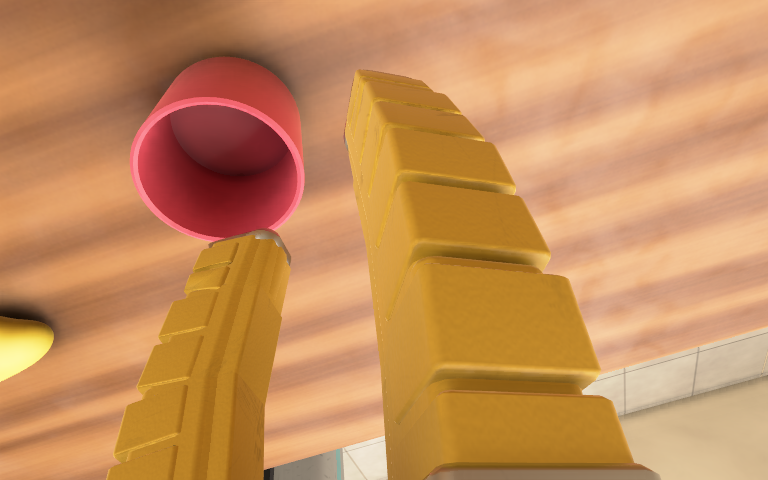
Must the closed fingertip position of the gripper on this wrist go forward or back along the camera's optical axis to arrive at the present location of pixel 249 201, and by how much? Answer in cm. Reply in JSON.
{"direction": "forward", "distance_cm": 7.7}

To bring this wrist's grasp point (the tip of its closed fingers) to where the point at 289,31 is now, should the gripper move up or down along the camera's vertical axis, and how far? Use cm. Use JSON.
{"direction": "up", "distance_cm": 7.9}

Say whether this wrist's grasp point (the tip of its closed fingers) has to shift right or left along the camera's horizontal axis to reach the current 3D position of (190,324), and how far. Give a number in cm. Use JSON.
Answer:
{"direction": "left", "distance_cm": 3.7}

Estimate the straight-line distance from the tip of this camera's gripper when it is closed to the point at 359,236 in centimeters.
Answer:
13.0

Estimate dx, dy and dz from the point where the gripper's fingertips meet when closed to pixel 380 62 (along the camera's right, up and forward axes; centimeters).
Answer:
(0.6, 7.1, 7.4)

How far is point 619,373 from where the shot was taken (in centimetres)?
180.0

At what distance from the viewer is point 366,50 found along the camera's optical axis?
0.21 m

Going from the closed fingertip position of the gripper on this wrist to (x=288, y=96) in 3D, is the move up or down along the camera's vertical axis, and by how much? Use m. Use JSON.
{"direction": "up", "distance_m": 0.054}

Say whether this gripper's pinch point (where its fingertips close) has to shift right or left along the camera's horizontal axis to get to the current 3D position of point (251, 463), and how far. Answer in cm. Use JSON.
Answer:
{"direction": "left", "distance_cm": 1.7}

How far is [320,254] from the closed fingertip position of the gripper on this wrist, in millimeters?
137

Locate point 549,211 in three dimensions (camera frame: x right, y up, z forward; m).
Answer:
(0.089, 0.015, 0.275)

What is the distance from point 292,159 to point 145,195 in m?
0.06

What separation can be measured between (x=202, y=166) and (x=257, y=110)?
0.231 feet

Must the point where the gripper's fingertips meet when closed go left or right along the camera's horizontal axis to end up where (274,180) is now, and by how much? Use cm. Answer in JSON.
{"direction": "left", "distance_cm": 4.0}

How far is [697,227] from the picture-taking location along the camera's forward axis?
296 millimetres

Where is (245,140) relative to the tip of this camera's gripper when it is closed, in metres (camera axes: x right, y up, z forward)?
(-0.053, 0.040, 0.082)

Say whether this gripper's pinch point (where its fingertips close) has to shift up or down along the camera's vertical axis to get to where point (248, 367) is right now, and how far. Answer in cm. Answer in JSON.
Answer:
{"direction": "down", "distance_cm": 3.1}

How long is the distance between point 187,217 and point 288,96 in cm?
6.3

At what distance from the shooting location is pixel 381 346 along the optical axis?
0.07m

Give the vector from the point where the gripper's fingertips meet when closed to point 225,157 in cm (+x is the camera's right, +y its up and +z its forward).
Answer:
(-6.3, 3.3, 8.6)
